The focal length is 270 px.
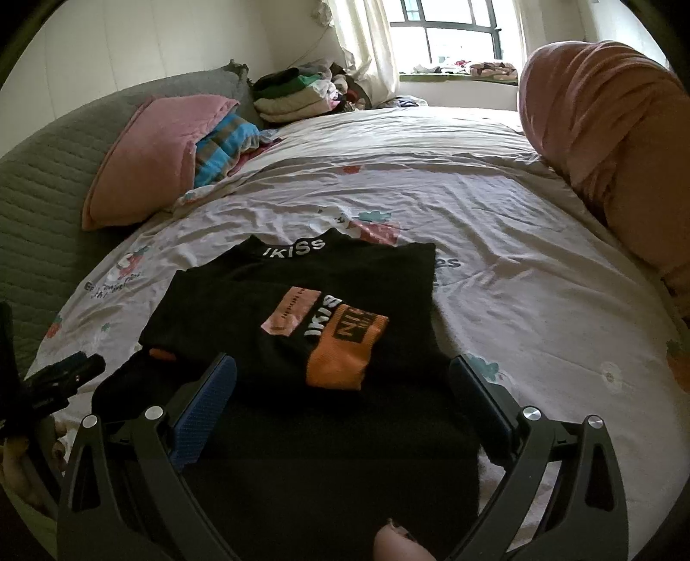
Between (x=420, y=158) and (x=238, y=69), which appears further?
(x=238, y=69)

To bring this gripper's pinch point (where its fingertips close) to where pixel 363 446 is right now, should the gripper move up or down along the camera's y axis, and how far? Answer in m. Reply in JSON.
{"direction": "down", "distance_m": 0.083}

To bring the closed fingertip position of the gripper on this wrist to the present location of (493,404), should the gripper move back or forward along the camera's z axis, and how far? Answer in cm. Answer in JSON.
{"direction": "back", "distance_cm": 5.6}

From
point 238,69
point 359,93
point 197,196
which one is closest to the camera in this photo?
point 197,196

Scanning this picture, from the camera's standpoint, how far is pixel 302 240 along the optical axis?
36.9cm

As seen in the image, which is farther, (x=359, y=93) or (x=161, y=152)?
(x=359, y=93)

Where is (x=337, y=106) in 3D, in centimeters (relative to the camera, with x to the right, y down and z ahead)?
(-4.3, -123.3, 155.1)

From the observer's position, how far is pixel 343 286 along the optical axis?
0.300 metres

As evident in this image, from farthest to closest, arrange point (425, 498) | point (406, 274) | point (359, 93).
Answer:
1. point (359, 93)
2. point (406, 274)
3. point (425, 498)

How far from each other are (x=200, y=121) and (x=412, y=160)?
0.713m

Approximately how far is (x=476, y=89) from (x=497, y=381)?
287.6 cm

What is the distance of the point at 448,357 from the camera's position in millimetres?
205

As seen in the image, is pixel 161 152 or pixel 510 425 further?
pixel 161 152

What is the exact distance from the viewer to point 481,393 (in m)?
0.081

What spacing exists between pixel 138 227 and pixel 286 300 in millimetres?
699

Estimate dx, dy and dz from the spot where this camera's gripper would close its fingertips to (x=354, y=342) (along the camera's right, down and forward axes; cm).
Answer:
(0.9, 1.6, 10.1)

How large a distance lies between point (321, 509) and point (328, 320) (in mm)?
173

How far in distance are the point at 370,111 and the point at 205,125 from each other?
98.2cm

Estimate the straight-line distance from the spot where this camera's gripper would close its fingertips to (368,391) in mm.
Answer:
95

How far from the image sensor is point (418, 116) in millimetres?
1041

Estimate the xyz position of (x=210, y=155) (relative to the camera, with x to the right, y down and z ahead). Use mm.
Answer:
(-417, -401, 680)

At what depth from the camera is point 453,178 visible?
1.526ft

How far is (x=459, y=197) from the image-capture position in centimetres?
41.1

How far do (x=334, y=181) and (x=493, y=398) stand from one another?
1.781ft

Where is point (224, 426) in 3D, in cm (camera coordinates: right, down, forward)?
(-10.2, 12.1, 18.5)

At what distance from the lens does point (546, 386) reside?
163 millimetres

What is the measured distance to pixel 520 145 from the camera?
614mm
